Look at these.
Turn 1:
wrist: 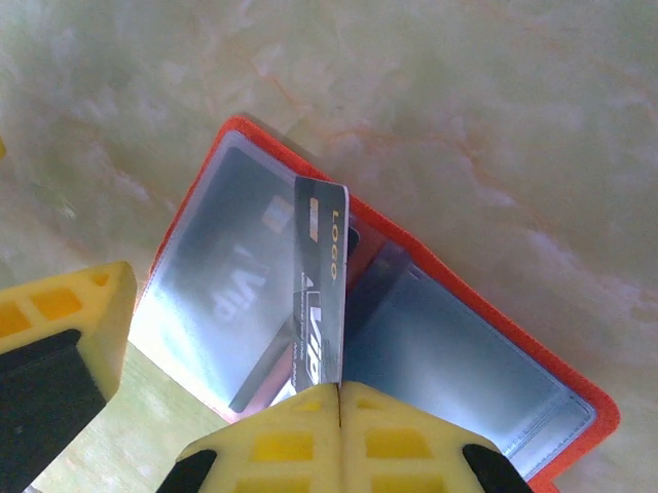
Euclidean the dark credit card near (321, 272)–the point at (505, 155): 6.4 centimetres
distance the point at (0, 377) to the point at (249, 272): 7.3 centimetres
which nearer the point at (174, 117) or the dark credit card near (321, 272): The dark credit card near (321, 272)
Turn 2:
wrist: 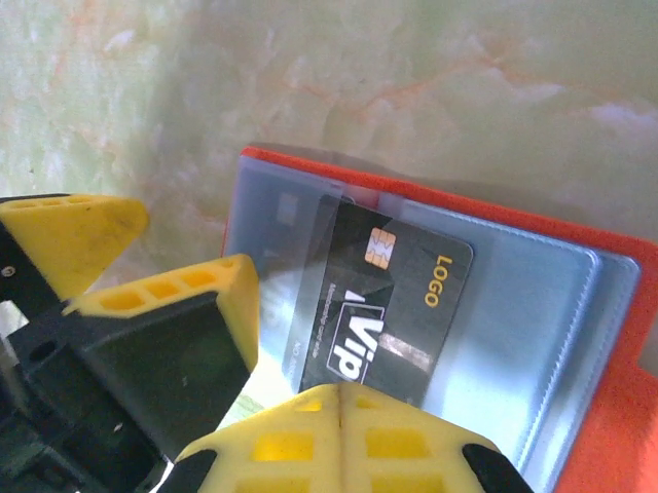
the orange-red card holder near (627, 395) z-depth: 10.1 centimetres
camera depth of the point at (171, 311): 10.6 centimetres
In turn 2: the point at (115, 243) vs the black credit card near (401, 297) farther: The point at (115, 243)
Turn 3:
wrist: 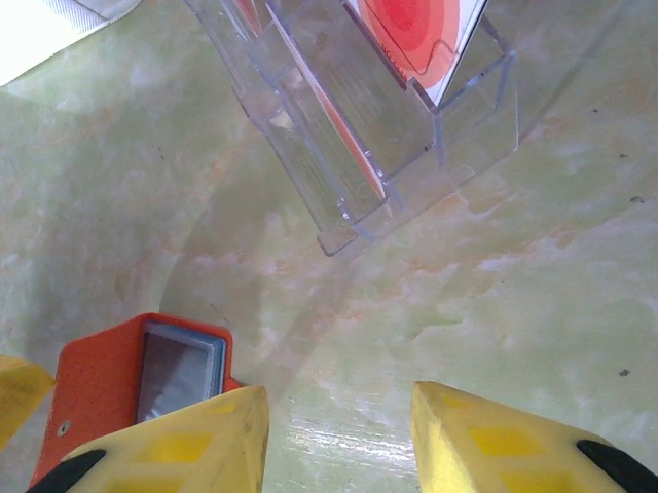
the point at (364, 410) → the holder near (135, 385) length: 16.1 centimetres
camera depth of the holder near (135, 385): 26.9 centimetres
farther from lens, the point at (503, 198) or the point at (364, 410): The point at (364, 410)
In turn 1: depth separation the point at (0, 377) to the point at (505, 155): 3.2 centimetres
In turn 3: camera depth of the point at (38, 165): 34.6 centimetres
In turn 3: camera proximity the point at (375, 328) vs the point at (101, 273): The point at (375, 328)
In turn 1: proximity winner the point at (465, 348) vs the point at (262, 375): The point at (465, 348)
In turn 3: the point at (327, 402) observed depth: 22.4 centimetres
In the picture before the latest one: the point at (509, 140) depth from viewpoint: 11.2 centimetres
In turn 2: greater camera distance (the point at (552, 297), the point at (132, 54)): The point at (132, 54)
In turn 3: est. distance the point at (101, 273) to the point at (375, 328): 22.5 centimetres
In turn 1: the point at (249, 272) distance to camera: 14.2 centimetres
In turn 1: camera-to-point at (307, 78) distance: 13.0 centimetres
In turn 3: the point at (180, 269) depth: 27.3 centimetres
